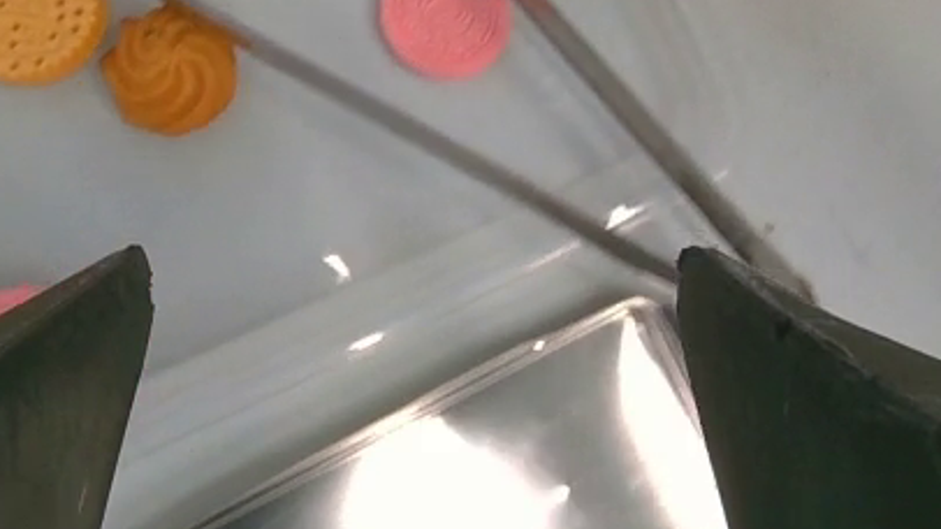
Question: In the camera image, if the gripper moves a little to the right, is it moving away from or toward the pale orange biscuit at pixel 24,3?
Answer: away from

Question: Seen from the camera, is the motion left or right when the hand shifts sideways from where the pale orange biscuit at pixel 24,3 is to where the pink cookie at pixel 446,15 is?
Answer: right

